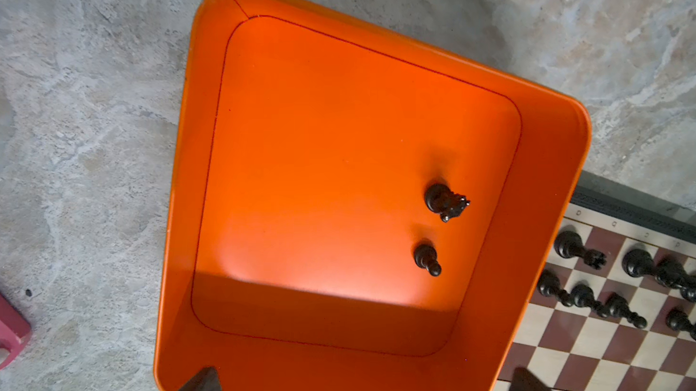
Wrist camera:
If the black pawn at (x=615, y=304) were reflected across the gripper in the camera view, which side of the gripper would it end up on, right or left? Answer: left
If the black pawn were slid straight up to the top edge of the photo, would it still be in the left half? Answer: no
